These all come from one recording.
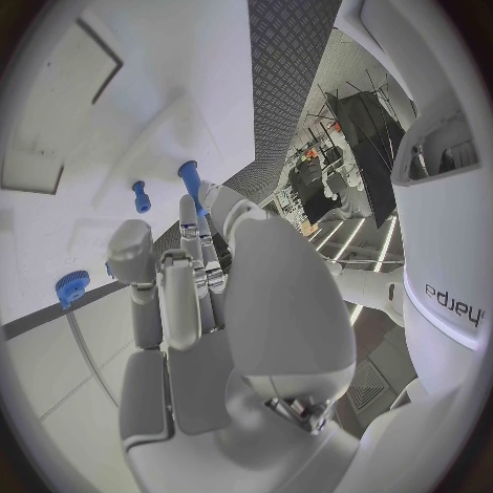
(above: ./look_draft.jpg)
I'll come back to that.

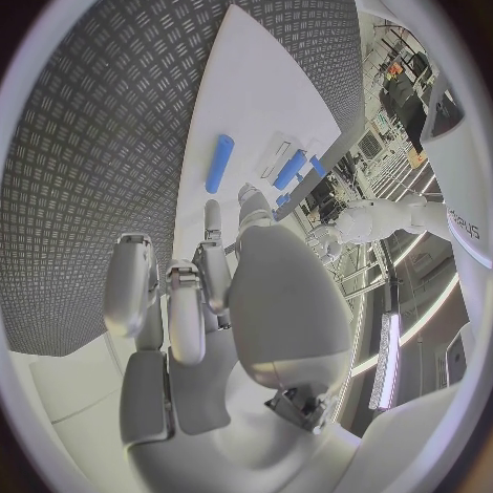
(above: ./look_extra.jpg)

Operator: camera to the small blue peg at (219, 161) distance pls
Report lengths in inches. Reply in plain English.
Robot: It's 4.4in away.
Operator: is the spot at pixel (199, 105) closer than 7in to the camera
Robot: Yes.
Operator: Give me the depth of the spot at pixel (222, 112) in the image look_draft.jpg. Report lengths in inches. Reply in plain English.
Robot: Roughly 3.8in from the viewpoint.
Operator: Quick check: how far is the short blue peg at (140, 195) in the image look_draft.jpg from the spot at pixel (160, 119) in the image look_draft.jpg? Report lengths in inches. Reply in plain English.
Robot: Around 2.0in.
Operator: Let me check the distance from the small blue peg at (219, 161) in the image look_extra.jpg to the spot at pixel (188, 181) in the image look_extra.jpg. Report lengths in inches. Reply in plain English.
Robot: Straight line: 1.5in.
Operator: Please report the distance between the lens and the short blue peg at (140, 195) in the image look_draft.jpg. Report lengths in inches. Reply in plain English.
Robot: The depth is 3.6in.
